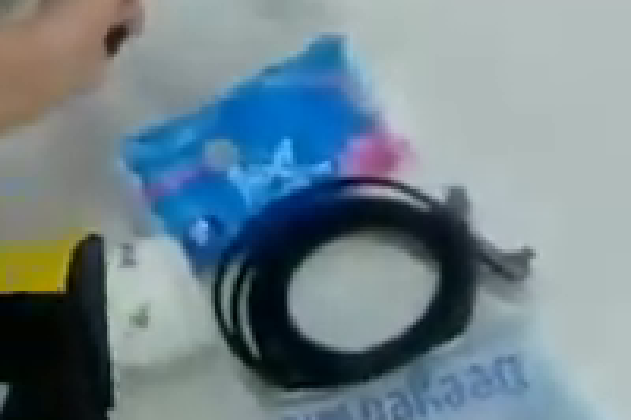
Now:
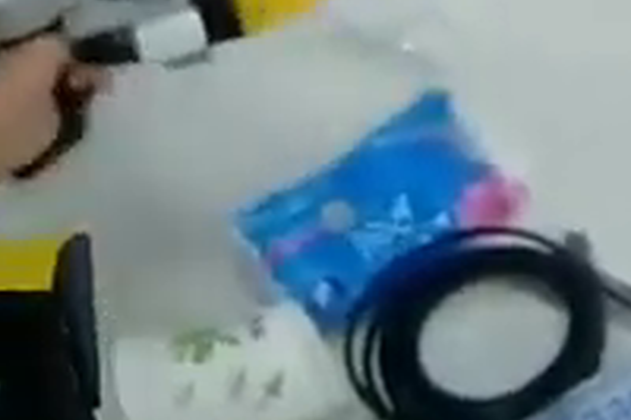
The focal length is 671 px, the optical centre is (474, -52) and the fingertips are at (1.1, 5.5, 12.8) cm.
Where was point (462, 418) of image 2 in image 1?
[324, 368]
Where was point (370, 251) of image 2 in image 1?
[250, 192]
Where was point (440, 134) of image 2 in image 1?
[331, 81]
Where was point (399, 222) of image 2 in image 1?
[280, 166]
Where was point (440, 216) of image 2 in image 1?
[322, 163]
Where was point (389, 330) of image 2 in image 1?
[261, 273]
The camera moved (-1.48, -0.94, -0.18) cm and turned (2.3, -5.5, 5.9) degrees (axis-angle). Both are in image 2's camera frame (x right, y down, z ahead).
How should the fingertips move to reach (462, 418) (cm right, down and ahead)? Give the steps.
Same point in image 1: (324, 368)
Lens distortion: too large to triangulate
Estimated depth: about 20.8 cm
Right of the camera: about -0.5 cm
Down from the camera: about 17.8 cm
From the fingertips = (right, down, depth) - fingertips = (-0.5, 17.8, 20.8) - (1.1, 5.5, 12.8) = (-1.6, 12.3, 8.0) cm
Is that point where the fingertips would close? no
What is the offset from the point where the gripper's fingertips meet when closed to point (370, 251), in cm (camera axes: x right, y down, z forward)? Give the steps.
Same point in image 1: (250, 192)
Lens distortion: too large to triangulate
Estimated depth: about 29.4 cm
Right of the camera: about -5.0 cm
Down from the camera: about 14.4 cm
From the fingertips = (right, down, depth) - fingertips = (-5.0, 14.4, 29.4) - (1.1, 5.5, 12.8) = (-6.1, 8.9, 16.6) cm
Is that point where the fingertips would close? no
